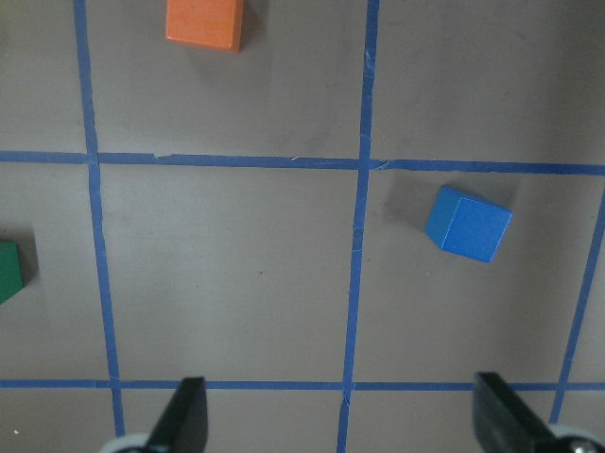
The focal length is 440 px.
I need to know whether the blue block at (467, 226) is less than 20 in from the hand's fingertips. Yes
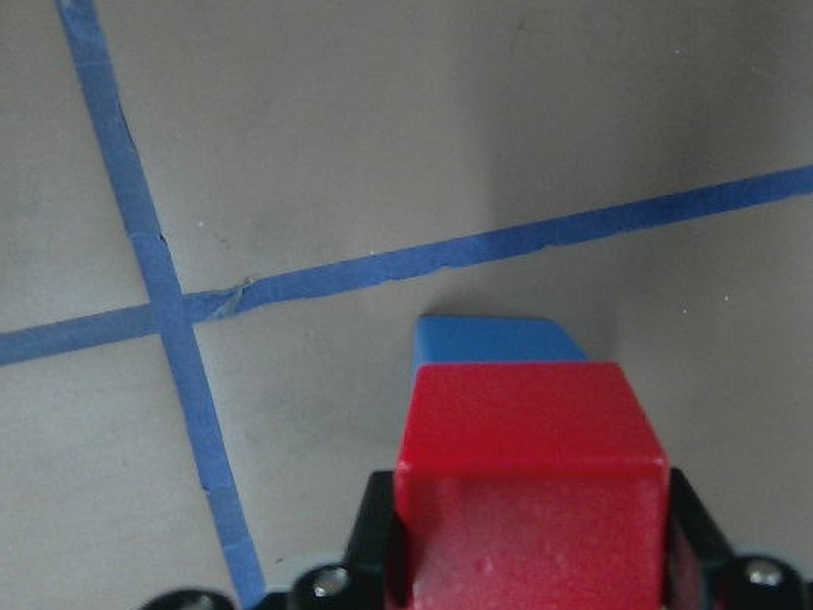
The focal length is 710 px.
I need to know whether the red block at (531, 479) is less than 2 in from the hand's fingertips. Yes
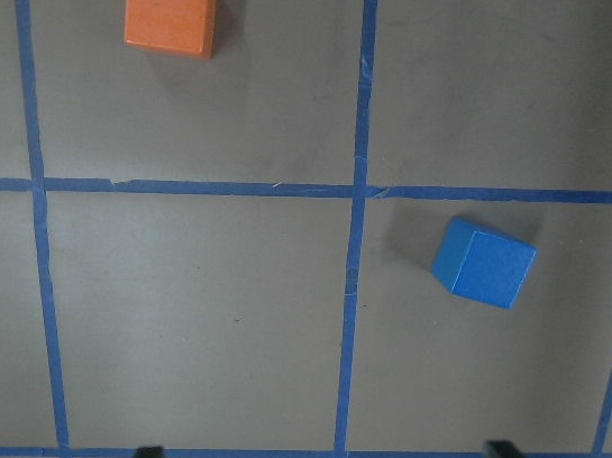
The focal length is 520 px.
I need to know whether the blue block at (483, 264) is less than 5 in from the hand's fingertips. No
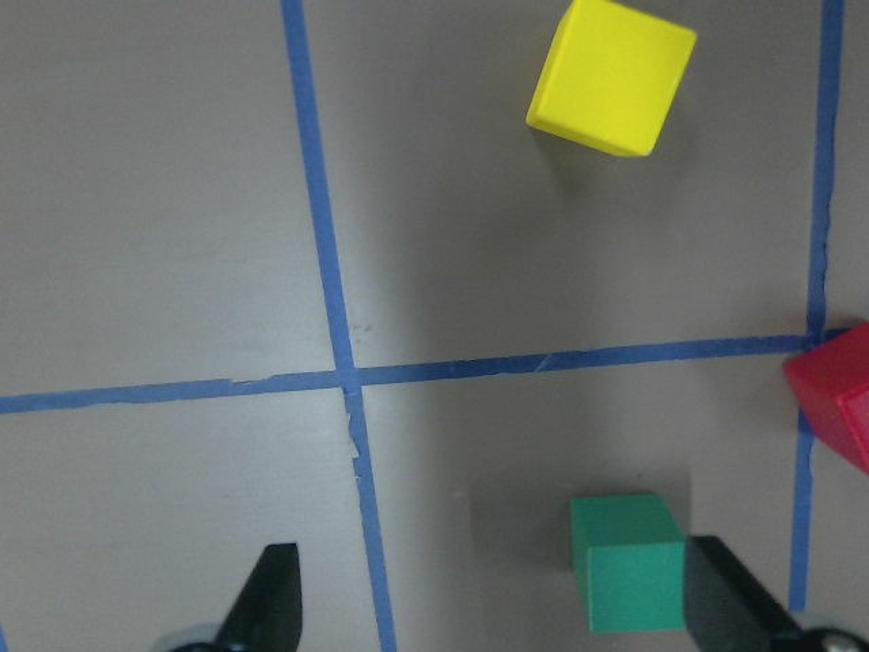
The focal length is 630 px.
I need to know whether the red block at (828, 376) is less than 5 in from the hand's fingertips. No
